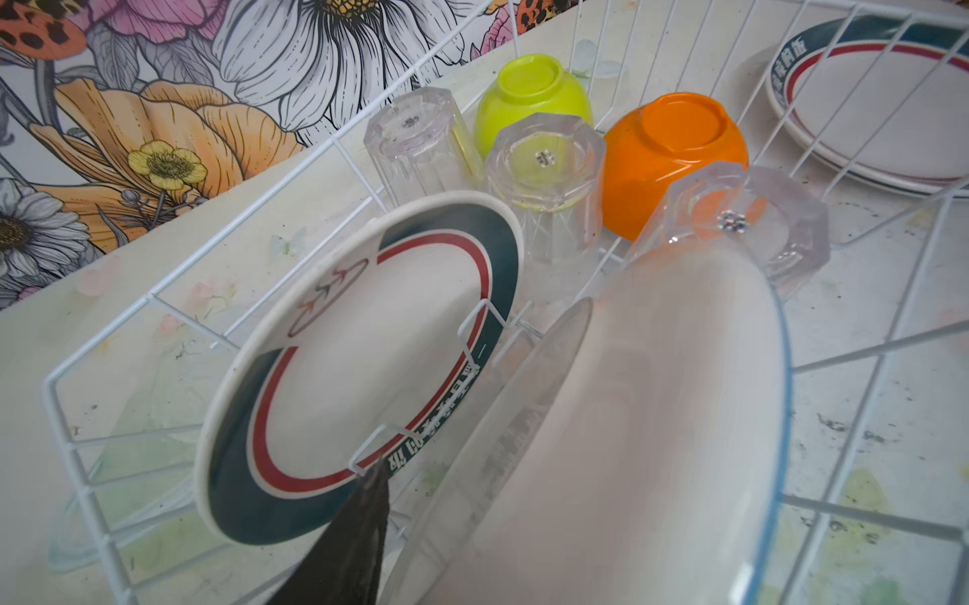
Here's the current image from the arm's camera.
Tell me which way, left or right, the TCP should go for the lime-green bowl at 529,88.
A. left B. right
B
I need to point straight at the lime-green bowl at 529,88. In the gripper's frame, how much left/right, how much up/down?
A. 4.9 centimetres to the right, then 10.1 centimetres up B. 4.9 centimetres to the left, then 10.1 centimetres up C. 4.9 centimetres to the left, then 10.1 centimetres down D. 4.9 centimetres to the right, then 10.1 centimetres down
A
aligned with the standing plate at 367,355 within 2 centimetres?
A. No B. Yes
A
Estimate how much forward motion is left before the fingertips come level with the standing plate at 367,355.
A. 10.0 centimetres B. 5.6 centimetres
B
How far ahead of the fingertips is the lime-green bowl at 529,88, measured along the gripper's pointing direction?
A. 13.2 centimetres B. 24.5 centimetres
B
